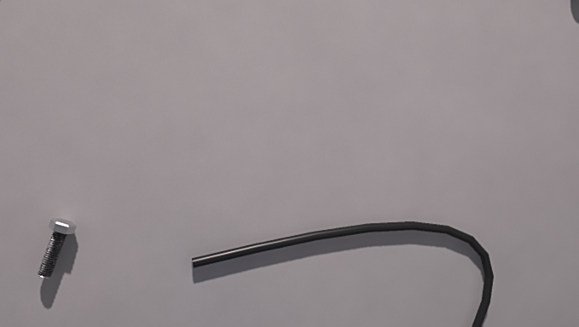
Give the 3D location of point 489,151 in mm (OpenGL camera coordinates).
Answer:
(112, 7, -276)

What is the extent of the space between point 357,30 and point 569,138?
0.146 meters

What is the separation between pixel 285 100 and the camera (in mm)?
241

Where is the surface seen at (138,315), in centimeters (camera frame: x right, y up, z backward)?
(-7.1, -7.1, -23.0)

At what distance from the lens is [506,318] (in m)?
0.289

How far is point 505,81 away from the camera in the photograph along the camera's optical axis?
27.4cm

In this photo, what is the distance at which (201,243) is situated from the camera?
9.28 inches

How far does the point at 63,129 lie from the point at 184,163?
5.4 centimetres

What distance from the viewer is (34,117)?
211 mm

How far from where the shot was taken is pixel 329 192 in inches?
9.90

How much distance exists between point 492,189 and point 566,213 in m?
0.055

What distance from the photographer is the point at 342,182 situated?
0.253m

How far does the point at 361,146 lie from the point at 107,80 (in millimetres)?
127

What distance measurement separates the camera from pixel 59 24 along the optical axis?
210 millimetres
